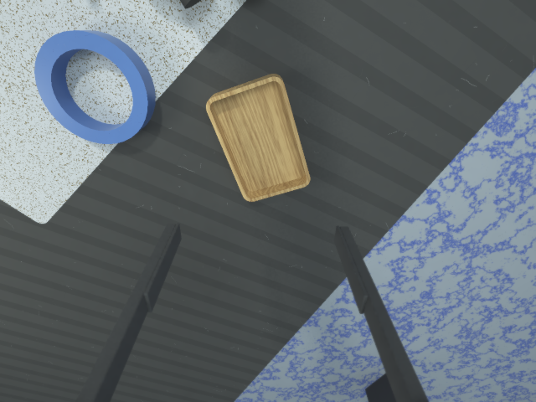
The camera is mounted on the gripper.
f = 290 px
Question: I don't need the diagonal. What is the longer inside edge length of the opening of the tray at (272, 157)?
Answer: 11.8 cm

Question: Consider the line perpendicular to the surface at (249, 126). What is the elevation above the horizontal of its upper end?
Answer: 90 degrees

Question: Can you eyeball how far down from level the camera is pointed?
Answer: 59 degrees

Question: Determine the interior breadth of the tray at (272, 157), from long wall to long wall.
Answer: 7.4 cm

